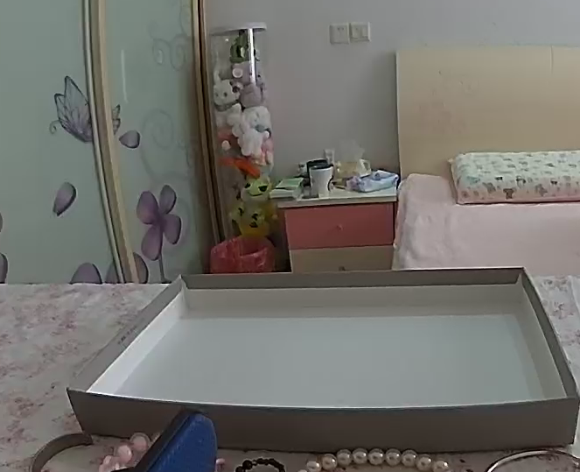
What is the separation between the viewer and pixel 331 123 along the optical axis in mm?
2412

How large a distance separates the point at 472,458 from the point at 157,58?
2.061 meters

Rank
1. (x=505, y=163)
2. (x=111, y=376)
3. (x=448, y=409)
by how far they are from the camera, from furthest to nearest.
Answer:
(x=505, y=163), (x=111, y=376), (x=448, y=409)

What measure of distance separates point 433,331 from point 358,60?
206.9 centimetres

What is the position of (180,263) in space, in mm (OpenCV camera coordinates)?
(-465, 109, 2248)

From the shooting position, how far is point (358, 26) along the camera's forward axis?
7.420 feet

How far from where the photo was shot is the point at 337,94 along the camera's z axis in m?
2.368

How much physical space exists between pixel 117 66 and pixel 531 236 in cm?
148.1

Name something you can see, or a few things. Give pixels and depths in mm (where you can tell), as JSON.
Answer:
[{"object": "nightstand", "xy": [337, 229], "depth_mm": 2159}, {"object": "shallow grey tray", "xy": [318, 417], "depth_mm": 293}, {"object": "silver cuff", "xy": [62, 467], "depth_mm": 318}, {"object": "white pearl strand", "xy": [380, 460]}]

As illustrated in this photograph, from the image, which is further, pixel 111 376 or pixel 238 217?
pixel 238 217

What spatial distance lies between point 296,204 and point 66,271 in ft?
3.226

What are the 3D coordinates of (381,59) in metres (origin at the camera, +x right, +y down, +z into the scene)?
(0.377, -0.781, 2.278)

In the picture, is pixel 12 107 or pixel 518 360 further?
pixel 12 107

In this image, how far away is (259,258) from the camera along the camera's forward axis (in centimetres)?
220.8

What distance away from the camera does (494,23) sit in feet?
6.938

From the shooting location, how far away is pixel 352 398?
1.167 feet

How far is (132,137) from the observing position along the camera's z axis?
1.878 meters

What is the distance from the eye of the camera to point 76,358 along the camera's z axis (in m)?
0.468
